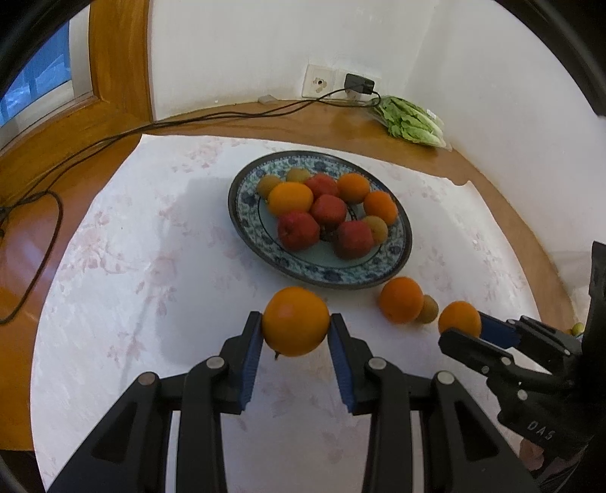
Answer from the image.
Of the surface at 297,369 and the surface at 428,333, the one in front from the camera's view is the surface at 297,369.
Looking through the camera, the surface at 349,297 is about 177mm away.
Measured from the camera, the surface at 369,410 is 67mm away.
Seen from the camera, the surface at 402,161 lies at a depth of 356mm.
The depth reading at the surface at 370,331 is 164mm.
